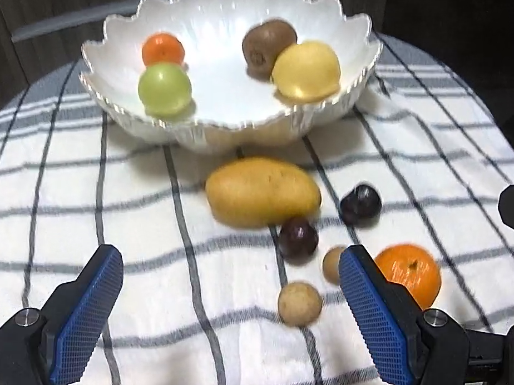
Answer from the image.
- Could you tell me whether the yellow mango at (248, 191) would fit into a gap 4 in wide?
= Yes.
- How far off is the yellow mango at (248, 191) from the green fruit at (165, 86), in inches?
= 5.0
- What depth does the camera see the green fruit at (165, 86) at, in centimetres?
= 28.3
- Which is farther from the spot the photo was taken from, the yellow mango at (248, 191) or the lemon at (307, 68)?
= lemon
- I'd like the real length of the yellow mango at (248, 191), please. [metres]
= 0.072
